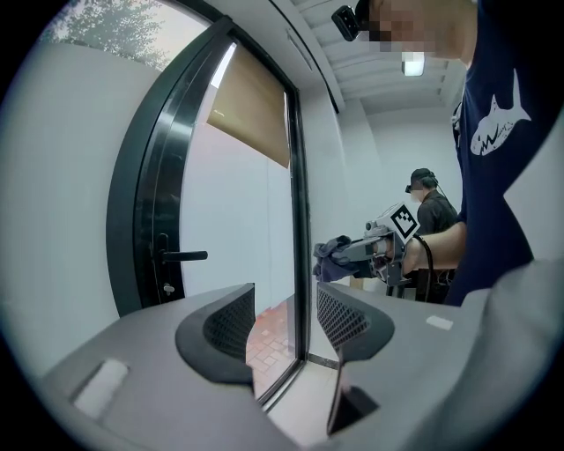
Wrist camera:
### camera to pixel x=387, y=258 distance pls
Measure in centimeters.
The depth is 21.1 cm.

### Please tell me the depth of pixel x=374, y=274 as seen from the camera. Measure in centimeters.
That's 23.2 cm.

### Which of pixel x=184, y=151 and pixel x=288, y=194 is the camera farther from?
Pixel x=288, y=194 is the farther one.

### What's the z-distance of pixel x=352, y=125 from the camera (centimeters)?
125.3 cm or so.

### What is the direct line distance between pixel x=303, y=333 and pixel x=288, y=194 (centimeters)?
Somewhere around 111.5 cm.

### From pixel x=387, y=258, how far is pixel x=352, y=125 (centimeters)?
171.8 cm

### I want to know how far pixel x=226, y=181 is from the camera. Measure in centimeters.
Pixel x=226, y=181 sits about 48.3 cm away.

